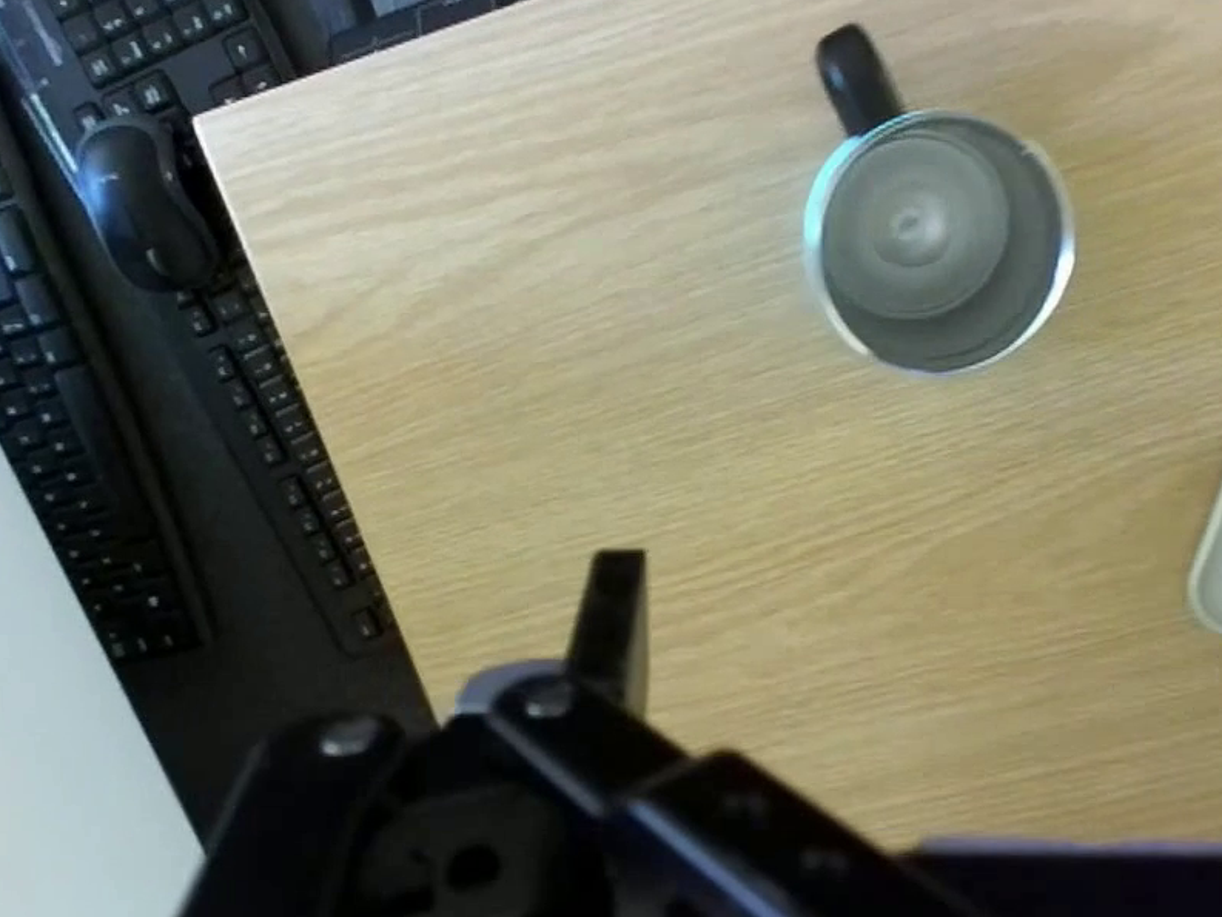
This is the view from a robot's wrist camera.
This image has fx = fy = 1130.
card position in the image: not found
